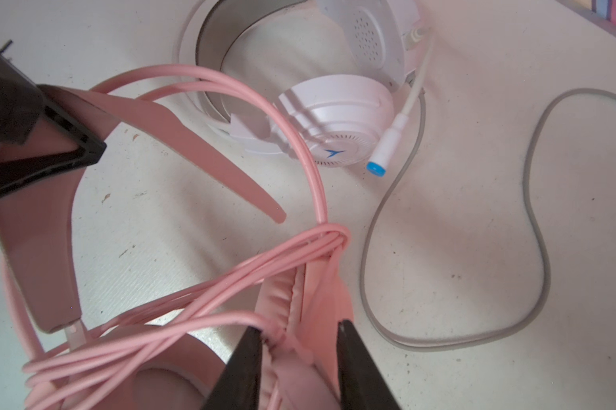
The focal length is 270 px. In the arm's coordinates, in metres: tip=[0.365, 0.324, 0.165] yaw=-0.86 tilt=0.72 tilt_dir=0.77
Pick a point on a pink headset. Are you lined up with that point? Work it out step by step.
Pink headset: pixel (37, 259)
Where the gripper would land if it went straight down: (296, 335)
Offset right in the image: about -0.141 m
Offset up in the image: about 0.025 m
Image right, in the arm's axes = (cos(yaw), sin(yaw)) = (cos(-0.86), sin(-0.86)) = (0.652, -0.758)
Image up, in the arm's axes = (-sin(yaw), cos(yaw)) = (0.758, 0.652)
Move = offset right * image right + offset up * image up = -0.141 * (0.652, -0.758) + 0.025 * (0.758, 0.652) = (-0.073, 0.123) m
Goal = tip + move = (0.365, 0.324) + (-0.073, 0.123) = (0.292, 0.447) m
Distance to move = sqrt((-0.073)^2 + 0.123^2) = 0.143 m
Lined up (within 0.02 m)? 0.143 >= 0.02, so no
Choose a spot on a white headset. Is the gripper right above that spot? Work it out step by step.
White headset: pixel (338, 112)
Where the gripper would land if it went straight down: (296, 335)
Offset right in the image: about 0.024 m
Offset up in the image: about 0.111 m
Image right, in the arm's axes = (cos(yaw), sin(yaw)) = (cos(-0.86), sin(-0.86)) = (0.652, -0.758)
Image up, in the arm's axes = (-sin(yaw), cos(yaw)) = (0.758, 0.652)
Move = offset right * image right + offset up * image up = 0.024 * (0.652, -0.758) + 0.111 * (0.758, 0.652) = (0.100, 0.054) m
Goal = tip + move = (0.365, 0.324) + (0.100, 0.054) = (0.465, 0.378) m
Distance to move = sqrt(0.100^2 + 0.054^2) = 0.114 m
Lined up (within 0.02 m)? 0.114 >= 0.02, so no
